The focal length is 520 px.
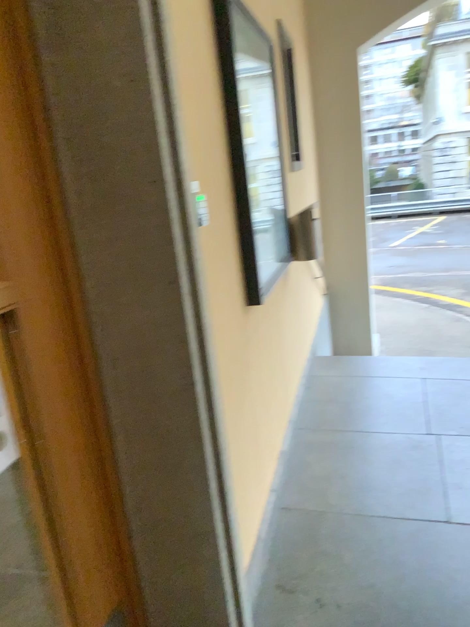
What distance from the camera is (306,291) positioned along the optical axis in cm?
329

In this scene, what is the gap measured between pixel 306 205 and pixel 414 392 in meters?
1.28

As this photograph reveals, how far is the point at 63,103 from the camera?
1.13 metres

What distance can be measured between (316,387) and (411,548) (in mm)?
1483

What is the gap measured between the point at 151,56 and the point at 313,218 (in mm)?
2015

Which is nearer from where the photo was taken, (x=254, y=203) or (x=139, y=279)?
(x=139, y=279)

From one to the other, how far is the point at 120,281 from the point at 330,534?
4.45ft

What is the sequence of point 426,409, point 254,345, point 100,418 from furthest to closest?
point 426,409 → point 254,345 → point 100,418

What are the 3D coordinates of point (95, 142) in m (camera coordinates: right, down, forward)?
(-0.31, -0.36, 1.15)

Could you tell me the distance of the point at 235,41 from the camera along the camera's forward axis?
185 centimetres

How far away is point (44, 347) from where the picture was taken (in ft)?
3.65

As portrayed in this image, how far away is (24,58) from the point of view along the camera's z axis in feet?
3.52

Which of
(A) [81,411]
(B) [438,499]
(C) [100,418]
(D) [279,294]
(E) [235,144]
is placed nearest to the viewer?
(A) [81,411]

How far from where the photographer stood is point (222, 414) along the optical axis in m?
1.39

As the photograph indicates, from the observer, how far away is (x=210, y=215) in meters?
1.57

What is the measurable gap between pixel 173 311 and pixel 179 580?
776 mm

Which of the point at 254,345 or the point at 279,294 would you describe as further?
the point at 279,294

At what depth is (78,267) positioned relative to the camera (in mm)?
1216

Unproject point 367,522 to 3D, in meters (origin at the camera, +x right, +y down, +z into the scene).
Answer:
(0.52, 0.84, 2.04)

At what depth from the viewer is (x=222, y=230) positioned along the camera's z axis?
5.46ft

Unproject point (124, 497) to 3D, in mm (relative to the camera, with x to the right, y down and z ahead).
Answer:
(-291, 508, 1390)

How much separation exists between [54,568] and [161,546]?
13.5 inches

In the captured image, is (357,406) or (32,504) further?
(357,406)
